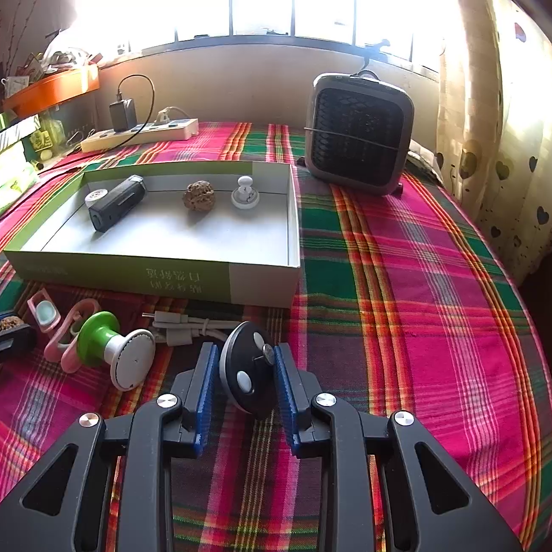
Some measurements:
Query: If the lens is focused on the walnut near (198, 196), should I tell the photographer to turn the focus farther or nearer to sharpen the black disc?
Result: Nearer
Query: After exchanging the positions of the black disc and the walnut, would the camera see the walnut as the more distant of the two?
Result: No
